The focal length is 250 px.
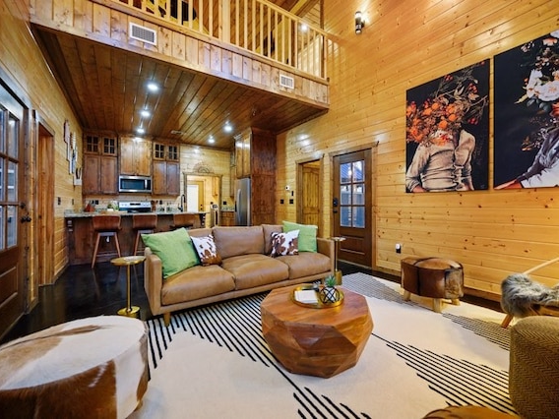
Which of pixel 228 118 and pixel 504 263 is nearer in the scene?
pixel 504 263

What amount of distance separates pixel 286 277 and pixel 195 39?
3.47 metres

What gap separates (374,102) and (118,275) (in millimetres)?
4890

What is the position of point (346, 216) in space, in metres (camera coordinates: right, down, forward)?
(1.29, 0.14, 4.76)

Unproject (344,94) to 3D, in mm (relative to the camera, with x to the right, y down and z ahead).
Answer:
(1235, -2149, 4710)

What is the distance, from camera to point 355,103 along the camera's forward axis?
14.7ft

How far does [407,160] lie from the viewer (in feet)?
12.0

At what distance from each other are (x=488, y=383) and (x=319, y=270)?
193cm

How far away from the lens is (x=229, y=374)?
1.69 metres

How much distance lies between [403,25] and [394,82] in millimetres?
810

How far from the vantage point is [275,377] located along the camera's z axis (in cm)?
164

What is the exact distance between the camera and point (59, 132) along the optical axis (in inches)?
164

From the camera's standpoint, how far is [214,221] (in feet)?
30.2

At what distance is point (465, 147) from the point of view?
303cm

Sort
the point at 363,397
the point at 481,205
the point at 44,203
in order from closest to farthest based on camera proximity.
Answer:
the point at 363,397
the point at 481,205
the point at 44,203

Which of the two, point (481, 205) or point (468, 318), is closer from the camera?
point (468, 318)

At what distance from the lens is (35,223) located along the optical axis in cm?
315

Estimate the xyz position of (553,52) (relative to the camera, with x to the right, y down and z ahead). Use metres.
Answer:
(2.70, -1.54, 2.36)

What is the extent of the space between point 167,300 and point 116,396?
1188 millimetres

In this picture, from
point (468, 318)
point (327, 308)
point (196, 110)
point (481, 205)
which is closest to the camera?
point (327, 308)

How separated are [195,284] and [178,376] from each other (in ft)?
2.81

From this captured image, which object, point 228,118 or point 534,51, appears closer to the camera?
point 534,51

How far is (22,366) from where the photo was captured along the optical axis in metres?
1.09
